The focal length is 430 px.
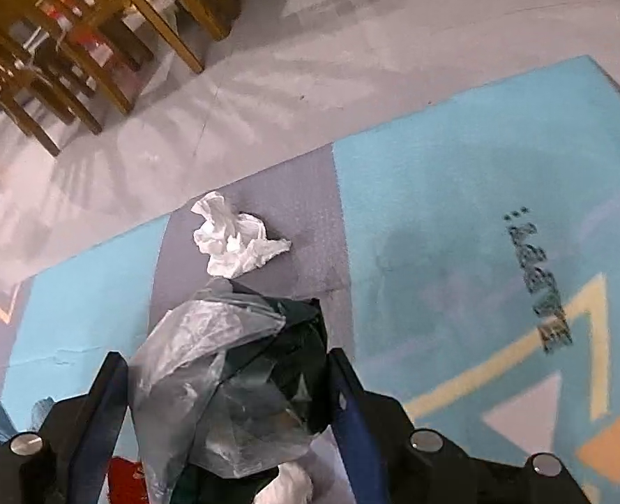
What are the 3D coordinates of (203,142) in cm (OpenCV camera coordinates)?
(-27.5, -29.1, 108.3)

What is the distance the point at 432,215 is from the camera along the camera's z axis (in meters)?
0.28

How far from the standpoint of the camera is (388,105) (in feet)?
2.74

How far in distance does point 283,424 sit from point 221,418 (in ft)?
0.06

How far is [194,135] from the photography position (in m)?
1.12

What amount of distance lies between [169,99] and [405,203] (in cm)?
126.8

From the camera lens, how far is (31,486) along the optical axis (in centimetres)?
5.9

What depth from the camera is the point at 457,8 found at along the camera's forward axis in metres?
0.91

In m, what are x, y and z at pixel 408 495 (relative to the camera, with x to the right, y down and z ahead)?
(0.021, 0.046, 0.072)

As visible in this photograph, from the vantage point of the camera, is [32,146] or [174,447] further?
[32,146]

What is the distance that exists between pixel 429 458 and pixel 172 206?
988mm

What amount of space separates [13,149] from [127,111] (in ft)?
4.59

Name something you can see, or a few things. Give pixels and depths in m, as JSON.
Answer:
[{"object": "small white wad", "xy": [285, 495], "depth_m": 0.208}]

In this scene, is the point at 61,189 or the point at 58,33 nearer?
the point at 58,33

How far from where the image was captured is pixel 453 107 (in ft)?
1.03

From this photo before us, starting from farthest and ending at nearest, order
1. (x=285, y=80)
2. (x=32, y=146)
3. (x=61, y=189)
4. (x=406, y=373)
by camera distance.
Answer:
(x=32, y=146) → (x=61, y=189) → (x=285, y=80) → (x=406, y=373)

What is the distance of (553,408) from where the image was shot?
186 mm

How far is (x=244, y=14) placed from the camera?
147.4 cm
